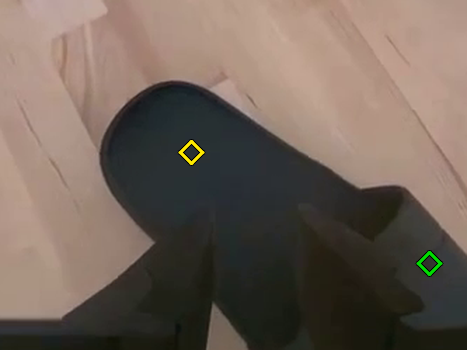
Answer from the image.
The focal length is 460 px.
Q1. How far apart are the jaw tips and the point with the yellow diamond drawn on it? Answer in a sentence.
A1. About 14.2 centimeters from the point with the yellow diamond drawn on it.

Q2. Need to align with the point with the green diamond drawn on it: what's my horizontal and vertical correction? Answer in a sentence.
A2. It needs 8.2 centimeters to the right and 6.5 centimeters down.

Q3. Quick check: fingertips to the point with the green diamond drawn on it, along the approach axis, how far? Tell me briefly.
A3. Looks like 7.3 centimeters.

